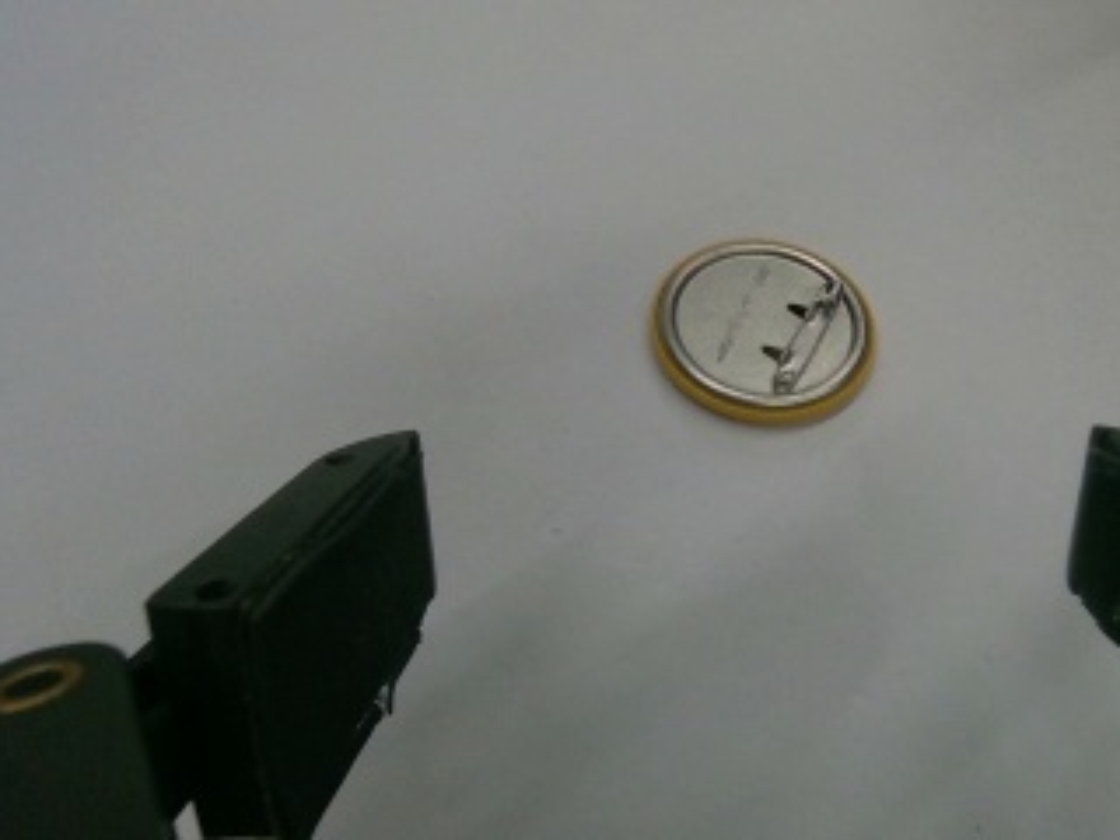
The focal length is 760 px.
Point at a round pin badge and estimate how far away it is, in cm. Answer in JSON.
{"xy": [761, 320], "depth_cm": 15.3}
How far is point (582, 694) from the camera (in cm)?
11.6
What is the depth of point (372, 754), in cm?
11.0
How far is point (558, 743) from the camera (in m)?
0.112
